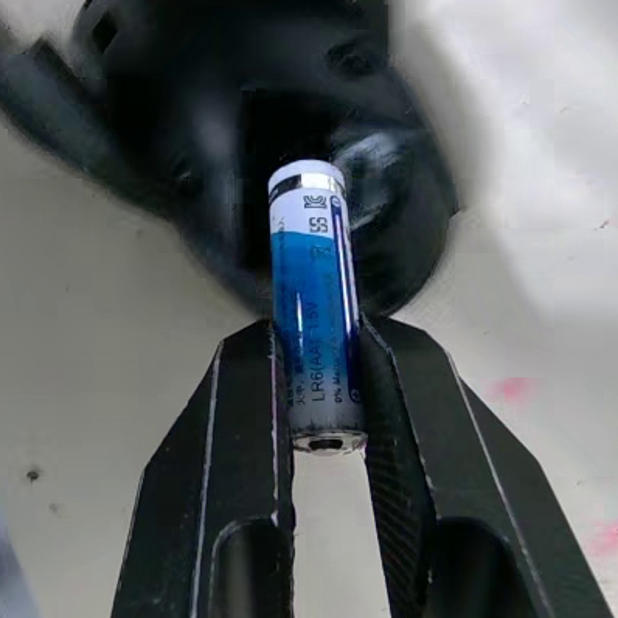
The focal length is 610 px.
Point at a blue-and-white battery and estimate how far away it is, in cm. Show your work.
Position in the image: (315, 311)
Edges: (273, 308), (355, 304)
Span in the image = √((355 - 273)² + (308 - 304)²) = 82 px
Physical span ≈ 1.3 cm
Distance = focal length × physical span / span in the image = 610 × 1.3 / 82 = 9.7 cm
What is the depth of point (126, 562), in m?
0.057
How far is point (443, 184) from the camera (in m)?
0.128
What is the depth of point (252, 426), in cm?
6.8
